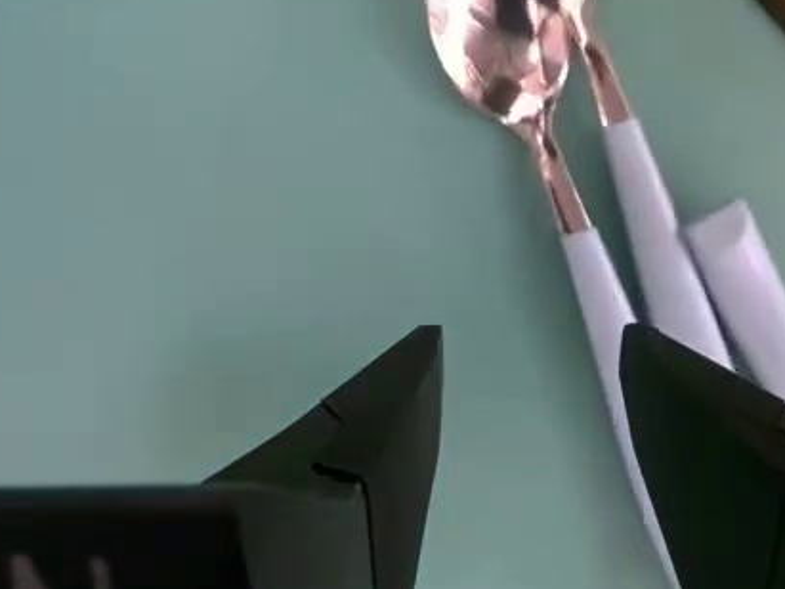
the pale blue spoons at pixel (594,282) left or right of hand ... Right.
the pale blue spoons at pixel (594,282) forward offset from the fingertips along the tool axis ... 36 mm.
